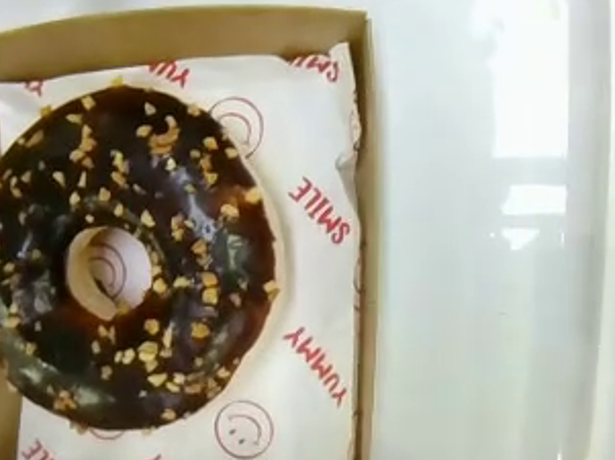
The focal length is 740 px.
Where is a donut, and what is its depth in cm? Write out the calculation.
Pixel: (123, 158)
Opposite edges: (61, 104), (180, 415)
Span in pixels = sqrt((180 - 61)^2 + (415 - 104)^2) = 333 px
True span: about 8.8 cm
Distance from the camera = focal length * true span / span in pixels = 740 * 8.8 / 333 = 19.6 cm
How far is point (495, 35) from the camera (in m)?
0.186
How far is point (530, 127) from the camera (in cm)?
18.9
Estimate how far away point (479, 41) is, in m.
0.188
